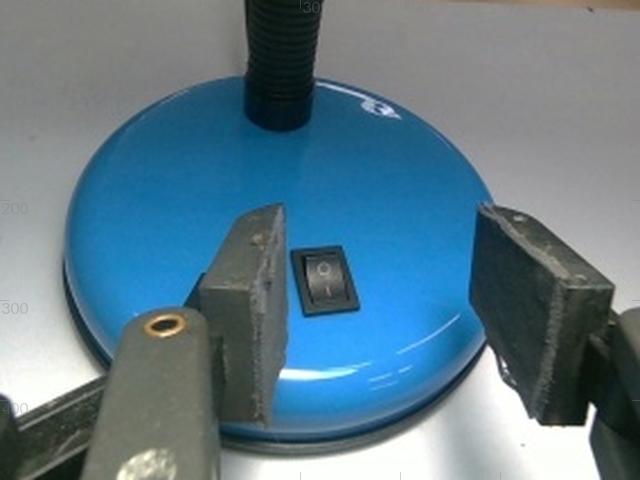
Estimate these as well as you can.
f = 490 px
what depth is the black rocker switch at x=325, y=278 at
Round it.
About 13cm.
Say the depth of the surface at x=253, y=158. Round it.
About 16cm.
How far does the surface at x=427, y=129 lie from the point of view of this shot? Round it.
About 18cm.
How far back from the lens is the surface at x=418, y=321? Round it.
About 13cm.
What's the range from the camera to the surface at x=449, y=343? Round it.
About 13cm.
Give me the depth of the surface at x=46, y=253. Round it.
About 16cm.
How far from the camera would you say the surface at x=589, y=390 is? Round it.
About 7cm.
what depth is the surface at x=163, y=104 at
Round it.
About 17cm.
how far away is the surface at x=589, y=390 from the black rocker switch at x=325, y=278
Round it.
About 7cm.
